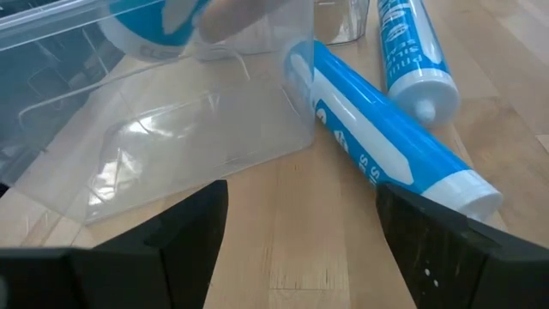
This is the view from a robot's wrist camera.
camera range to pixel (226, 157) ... 22.0 cm
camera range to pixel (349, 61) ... 31.7 cm
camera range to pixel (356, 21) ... 34.4 cm
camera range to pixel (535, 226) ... 16.0 cm
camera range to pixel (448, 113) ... 20.2 cm
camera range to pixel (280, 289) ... 16.3 cm
